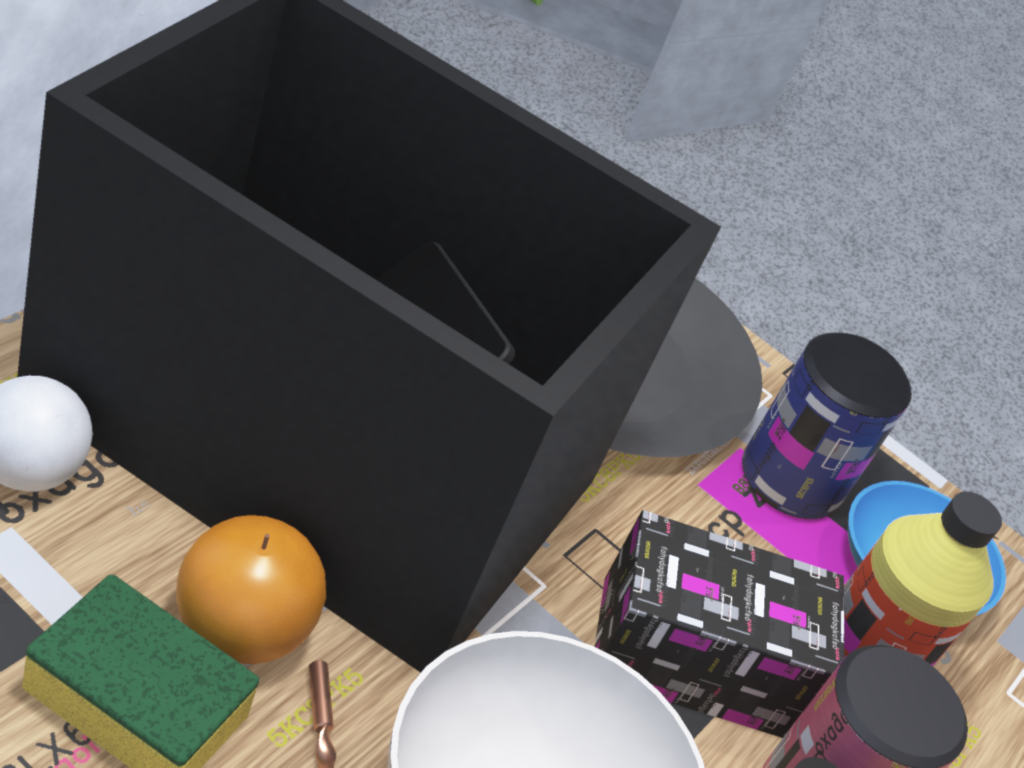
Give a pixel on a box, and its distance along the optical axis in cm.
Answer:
(722, 623), 85.3 cm

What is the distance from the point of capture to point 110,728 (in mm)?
753

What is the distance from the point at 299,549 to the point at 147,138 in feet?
0.730

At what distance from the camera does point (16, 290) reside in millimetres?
1343

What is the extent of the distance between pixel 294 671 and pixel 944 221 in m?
2.399

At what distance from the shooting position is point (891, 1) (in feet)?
11.748

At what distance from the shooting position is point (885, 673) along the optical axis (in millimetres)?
805

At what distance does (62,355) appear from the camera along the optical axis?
866 millimetres

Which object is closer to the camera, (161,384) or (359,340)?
(359,340)

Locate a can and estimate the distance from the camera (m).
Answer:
(826, 425), 0.968 m

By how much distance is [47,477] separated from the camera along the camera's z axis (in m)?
0.834

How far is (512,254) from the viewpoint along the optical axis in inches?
35.99

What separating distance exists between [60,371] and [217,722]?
0.780 ft

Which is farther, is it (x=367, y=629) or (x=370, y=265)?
(x=370, y=265)

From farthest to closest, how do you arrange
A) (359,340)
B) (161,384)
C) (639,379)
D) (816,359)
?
(816,359)
(639,379)
(161,384)
(359,340)

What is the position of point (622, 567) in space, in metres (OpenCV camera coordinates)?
(0.064, 0.107, 0.898)

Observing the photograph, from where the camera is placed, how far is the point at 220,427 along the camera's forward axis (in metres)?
0.830

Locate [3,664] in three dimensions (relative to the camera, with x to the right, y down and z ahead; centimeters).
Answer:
(-25.9, 14.3, 78.5)

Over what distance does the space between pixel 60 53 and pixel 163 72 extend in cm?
41.5
